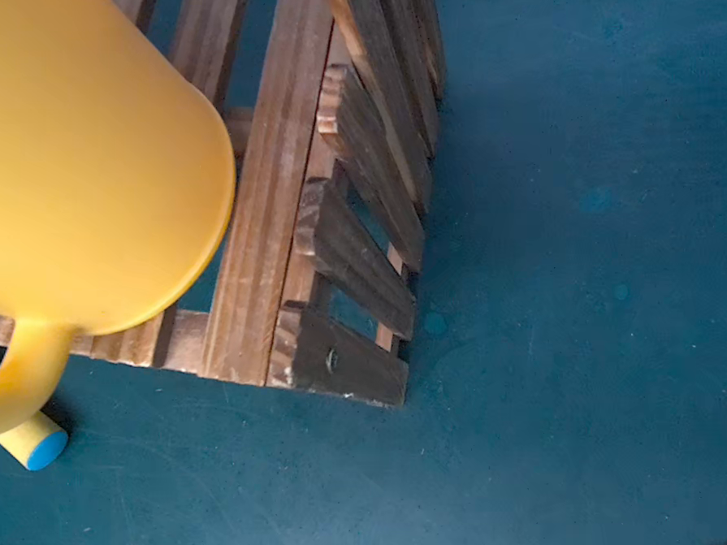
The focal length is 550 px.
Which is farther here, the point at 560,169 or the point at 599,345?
the point at 560,169

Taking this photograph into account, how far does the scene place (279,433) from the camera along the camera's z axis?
1.070 ft

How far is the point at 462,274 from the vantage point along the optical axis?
326 millimetres

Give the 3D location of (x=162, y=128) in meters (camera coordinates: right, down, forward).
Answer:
(-0.055, -0.037, 0.160)

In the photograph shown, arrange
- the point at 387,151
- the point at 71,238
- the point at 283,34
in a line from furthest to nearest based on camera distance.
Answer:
the point at 387,151 → the point at 283,34 → the point at 71,238

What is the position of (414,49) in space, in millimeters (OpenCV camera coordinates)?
(26, -99, 265)

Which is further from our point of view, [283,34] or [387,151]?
[387,151]

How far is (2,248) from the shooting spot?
13.7 cm

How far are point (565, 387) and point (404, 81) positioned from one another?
17.5cm

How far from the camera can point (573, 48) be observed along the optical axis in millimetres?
351

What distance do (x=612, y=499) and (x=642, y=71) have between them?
0.793ft

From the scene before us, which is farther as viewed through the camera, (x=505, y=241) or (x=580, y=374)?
(x=505, y=241)

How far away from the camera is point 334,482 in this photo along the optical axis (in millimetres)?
311

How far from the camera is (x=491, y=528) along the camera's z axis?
285 mm

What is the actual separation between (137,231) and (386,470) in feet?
0.656

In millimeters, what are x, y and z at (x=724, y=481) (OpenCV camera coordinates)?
(188, 101, 265)

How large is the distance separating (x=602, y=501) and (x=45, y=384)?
259 millimetres

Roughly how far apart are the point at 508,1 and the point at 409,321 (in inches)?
8.63

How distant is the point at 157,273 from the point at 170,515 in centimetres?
20.5

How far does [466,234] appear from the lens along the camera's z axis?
333 millimetres

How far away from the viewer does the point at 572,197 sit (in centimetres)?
32.4

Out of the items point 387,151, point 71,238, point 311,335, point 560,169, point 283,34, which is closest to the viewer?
point 71,238

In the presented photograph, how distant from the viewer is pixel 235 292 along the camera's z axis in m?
0.187
